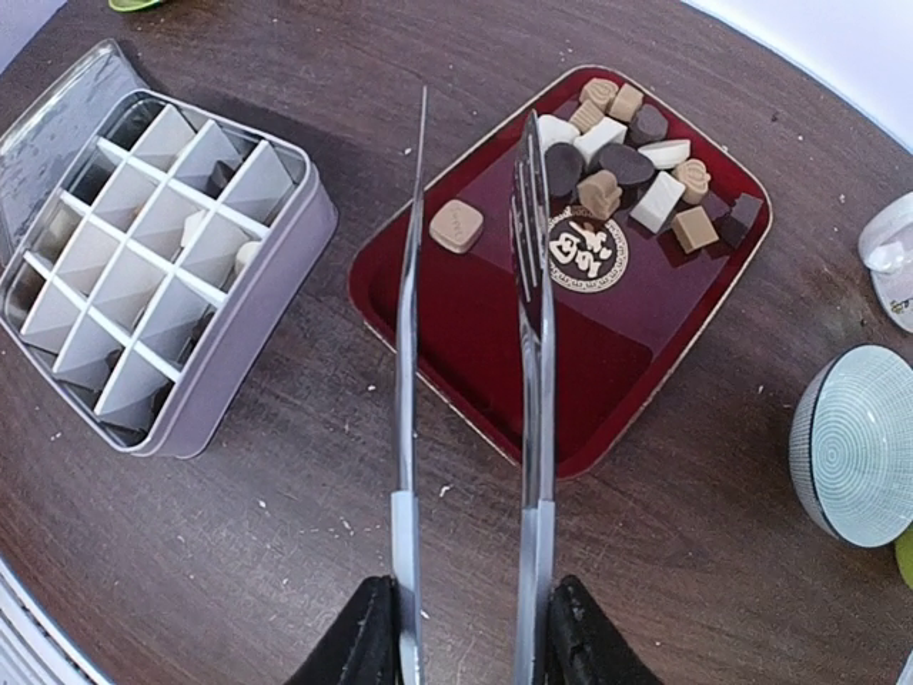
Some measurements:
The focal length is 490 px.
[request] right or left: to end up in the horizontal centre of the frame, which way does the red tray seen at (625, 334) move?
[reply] left
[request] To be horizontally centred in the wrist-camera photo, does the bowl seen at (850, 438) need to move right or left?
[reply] left
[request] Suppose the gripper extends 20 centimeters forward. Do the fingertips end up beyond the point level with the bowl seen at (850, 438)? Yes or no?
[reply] Yes.
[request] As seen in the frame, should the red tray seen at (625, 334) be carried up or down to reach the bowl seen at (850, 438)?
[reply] down
